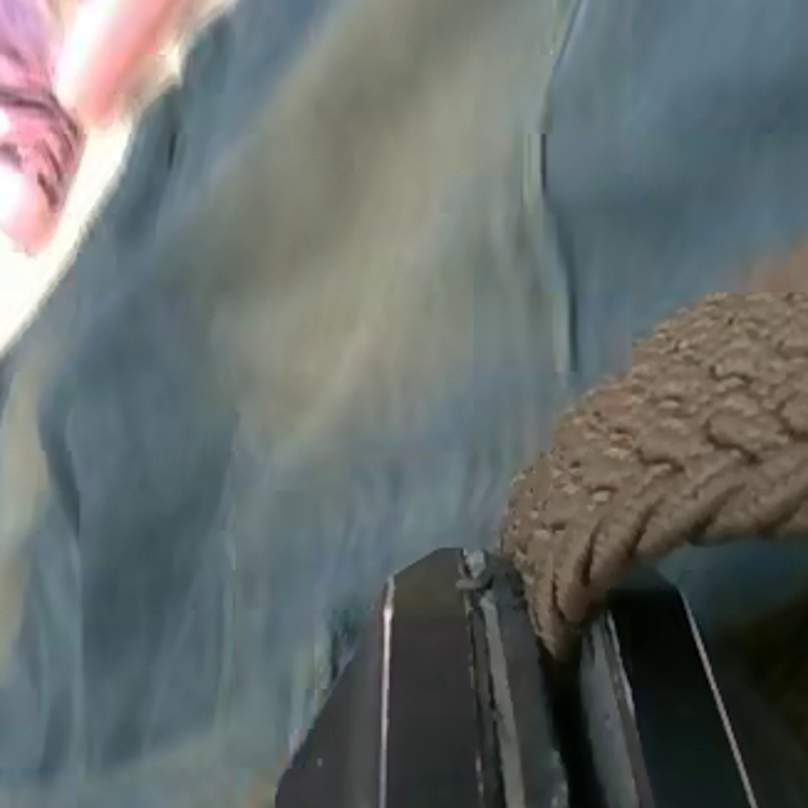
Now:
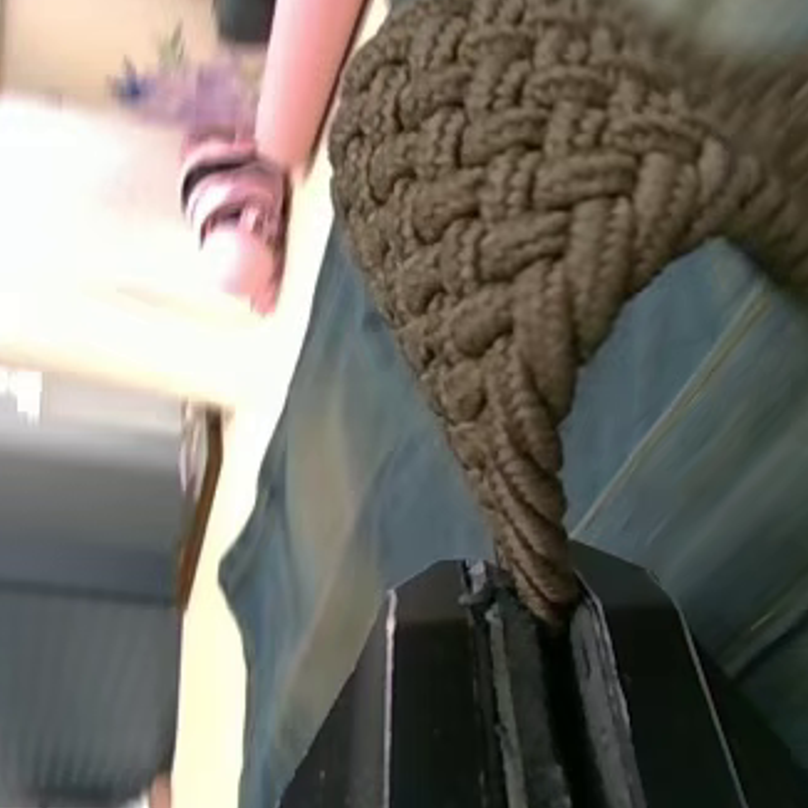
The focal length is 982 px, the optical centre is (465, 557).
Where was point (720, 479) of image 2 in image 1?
hidden
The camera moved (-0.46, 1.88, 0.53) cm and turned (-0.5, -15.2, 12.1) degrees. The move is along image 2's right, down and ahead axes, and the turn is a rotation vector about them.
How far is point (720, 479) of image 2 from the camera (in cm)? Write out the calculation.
Match in image 1: hidden, so can't triangulate
Depth by eye ≈ 13.0 cm
